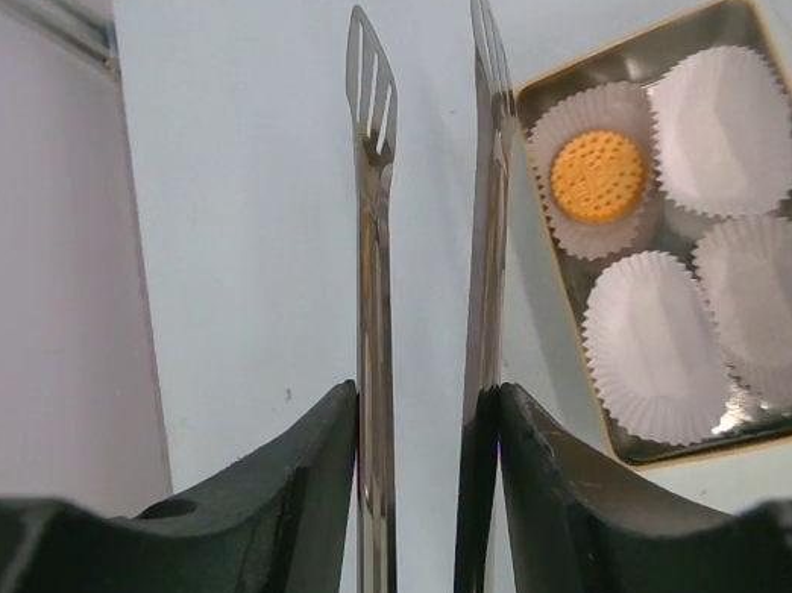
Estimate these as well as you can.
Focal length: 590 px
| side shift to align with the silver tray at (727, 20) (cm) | 13.6 right |
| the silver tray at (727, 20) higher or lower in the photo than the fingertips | higher |
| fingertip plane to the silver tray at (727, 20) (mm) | 196 |
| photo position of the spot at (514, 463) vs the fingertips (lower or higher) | lower |
